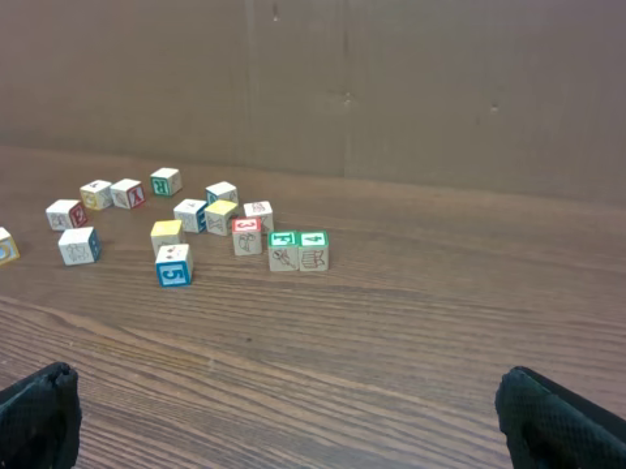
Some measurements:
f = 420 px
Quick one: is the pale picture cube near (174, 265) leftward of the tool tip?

Yes.

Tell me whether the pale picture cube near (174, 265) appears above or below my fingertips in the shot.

Above.

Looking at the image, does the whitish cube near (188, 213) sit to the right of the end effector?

No.

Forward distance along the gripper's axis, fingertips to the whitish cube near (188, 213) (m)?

0.39 m.

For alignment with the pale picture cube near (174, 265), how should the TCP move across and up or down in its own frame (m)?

Left by 0.12 m, then down by 0.13 m.

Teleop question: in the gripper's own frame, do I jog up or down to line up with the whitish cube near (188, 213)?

Down.

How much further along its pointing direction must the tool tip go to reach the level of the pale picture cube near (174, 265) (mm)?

288 mm.

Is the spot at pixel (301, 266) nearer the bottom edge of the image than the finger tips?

No.

